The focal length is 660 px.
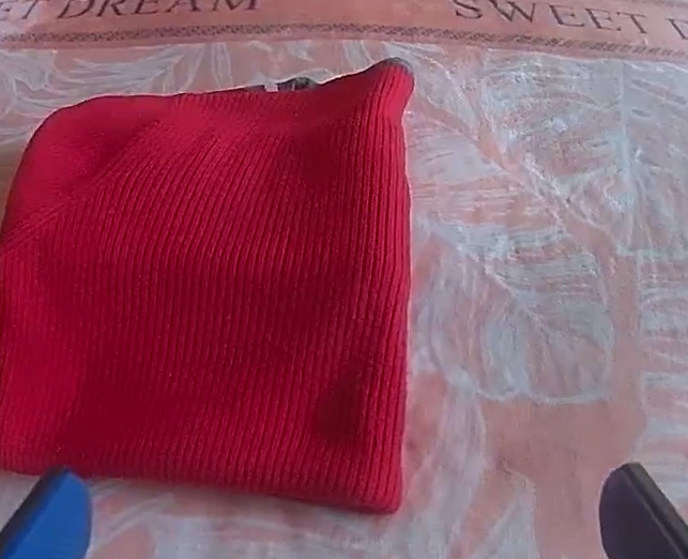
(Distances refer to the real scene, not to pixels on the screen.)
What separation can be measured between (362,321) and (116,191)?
0.484 ft

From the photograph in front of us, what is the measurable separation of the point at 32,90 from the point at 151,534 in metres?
0.384

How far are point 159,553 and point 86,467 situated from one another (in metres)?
0.053

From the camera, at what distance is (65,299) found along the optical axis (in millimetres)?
301

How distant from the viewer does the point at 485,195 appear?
15.43 inches

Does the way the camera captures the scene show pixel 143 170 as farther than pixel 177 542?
Yes

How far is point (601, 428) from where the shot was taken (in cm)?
29.3

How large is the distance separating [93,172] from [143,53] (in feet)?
0.699

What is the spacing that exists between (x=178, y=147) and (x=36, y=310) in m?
0.122

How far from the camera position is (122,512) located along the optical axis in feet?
0.898

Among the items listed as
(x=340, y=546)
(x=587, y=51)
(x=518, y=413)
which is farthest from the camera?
(x=587, y=51)

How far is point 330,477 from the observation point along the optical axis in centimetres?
26.6

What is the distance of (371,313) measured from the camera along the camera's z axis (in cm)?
29.7

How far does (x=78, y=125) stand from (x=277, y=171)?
0.427 feet

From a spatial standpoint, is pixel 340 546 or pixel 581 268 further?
pixel 581 268

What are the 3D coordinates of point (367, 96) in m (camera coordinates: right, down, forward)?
(0.014, -0.110, 0.384)

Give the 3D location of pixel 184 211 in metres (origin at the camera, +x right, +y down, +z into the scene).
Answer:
(-0.081, -0.035, 0.324)

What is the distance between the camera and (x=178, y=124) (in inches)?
14.56

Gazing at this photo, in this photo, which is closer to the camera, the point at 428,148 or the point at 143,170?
the point at 143,170

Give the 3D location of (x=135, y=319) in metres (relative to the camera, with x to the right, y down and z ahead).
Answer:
(-0.100, 0.019, 0.302)

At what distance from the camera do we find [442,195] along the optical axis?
39.1 centimetres

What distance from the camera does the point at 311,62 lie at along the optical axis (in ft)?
1.587

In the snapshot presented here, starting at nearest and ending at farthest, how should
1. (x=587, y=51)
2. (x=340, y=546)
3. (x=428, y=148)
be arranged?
(x=340, y=546)
(x=428, y=148)
(x=587, y=51)
